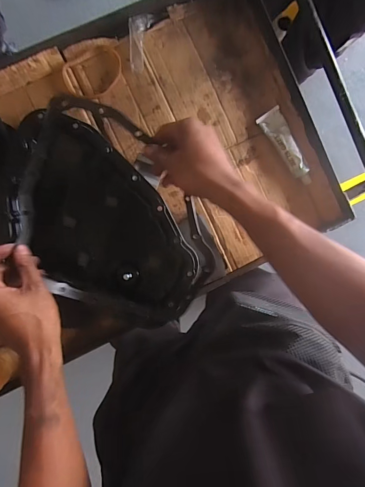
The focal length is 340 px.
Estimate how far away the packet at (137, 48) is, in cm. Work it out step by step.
Opposite edges: (141, 14), (140, 73)
Real span ~ 9.7 cm
Apparent span = sqrt((141 - 140)**2 + (73 - 14)**2) = 59 px
Depth = focal length * real span / apparent span = 340 * 9.7 / 59 = 55.9 cm
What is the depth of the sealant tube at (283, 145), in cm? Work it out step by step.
Opposite edges: (263, 114), (310, 181)
Real span ~ 14.2 cm
Apparent span = sqrt((310 - 263)**2 + (181 - 114)**2) = 82 px
Depth = focal length * real span / apparent span = 340 * 14.2 / 82 = 58.9 cm
